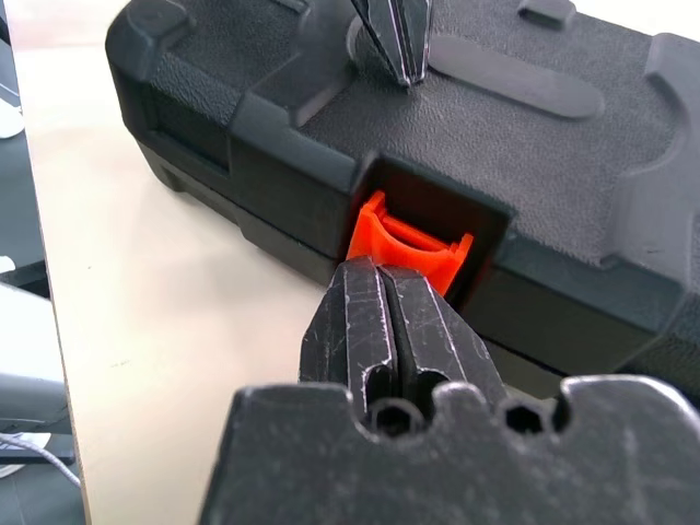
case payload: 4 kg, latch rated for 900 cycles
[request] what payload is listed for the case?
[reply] 4 kg
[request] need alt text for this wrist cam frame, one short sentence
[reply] A black gripper reaches toward the bright latch of a black plastic case on a pale tabletop.
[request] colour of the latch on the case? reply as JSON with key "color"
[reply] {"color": "orange-red"}
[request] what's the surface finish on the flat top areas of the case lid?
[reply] pebbled, leather-like grain
[request] Is the distance from the camera to the latch at (406, 249) smaller than the distance from the camera to the spot at pixel (121, 395)? Return a boolean.
[reply] true
[request] depth from camera for the spot at pixel (474, 185)
[reply] 4.0 in
